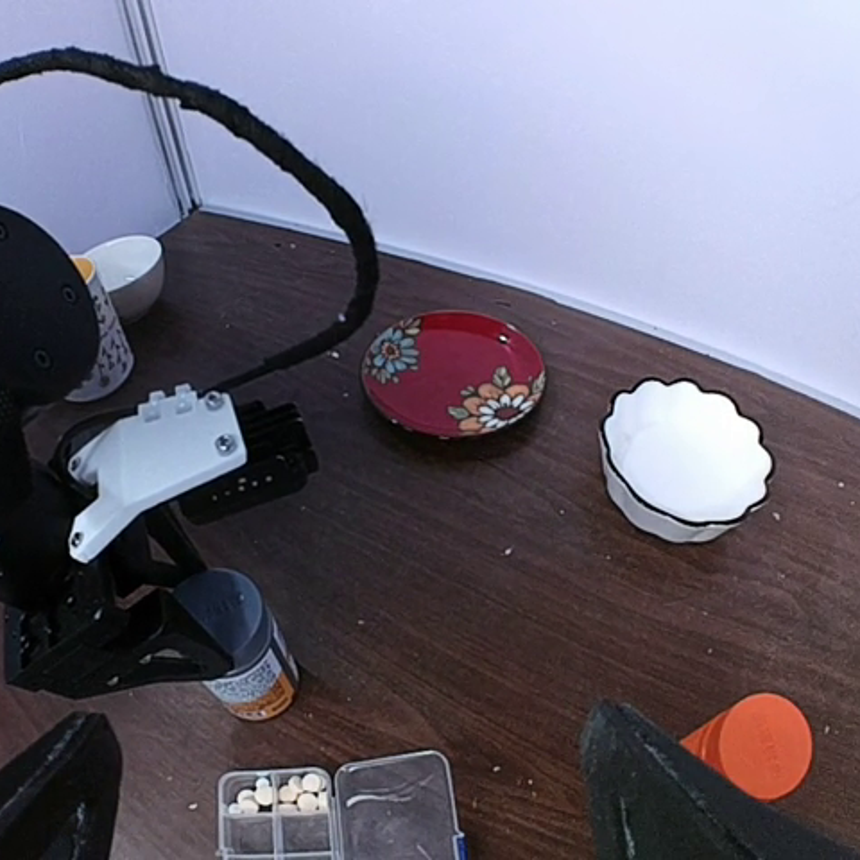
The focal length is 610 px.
> quick one: in the image, would the red flowered plate near [452, 375] go down or up to get to the pill box near [389, 810]?
down
> Please indicate whether the pill box near [389, 810] is to the left or right of the robot's gripper in the image.
right
> Are the fingertips left or right of the red flowered plate near [452, 375] from this viewpoint?
left
> Hey, can you tell me whether the pill box near [389, 810] is closer to the camera or farther from it than the red flowered plate near [452, 375]?
closer
